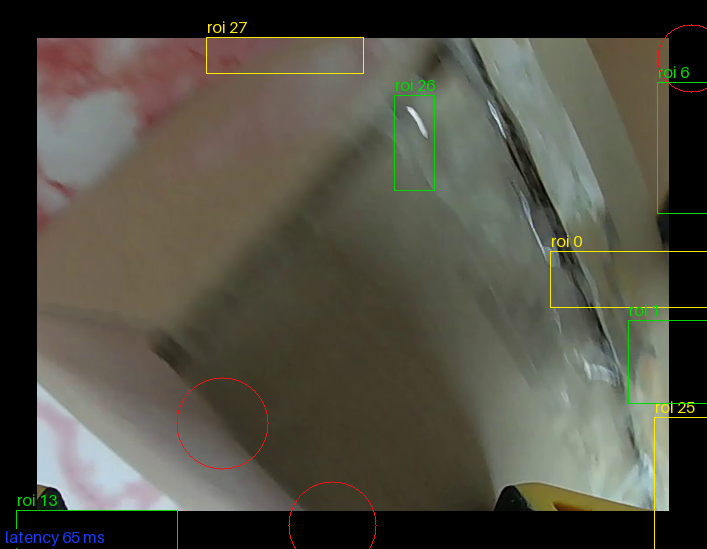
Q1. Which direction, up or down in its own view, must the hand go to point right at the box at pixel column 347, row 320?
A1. up

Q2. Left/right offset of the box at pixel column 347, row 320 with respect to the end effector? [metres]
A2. right: 0.015

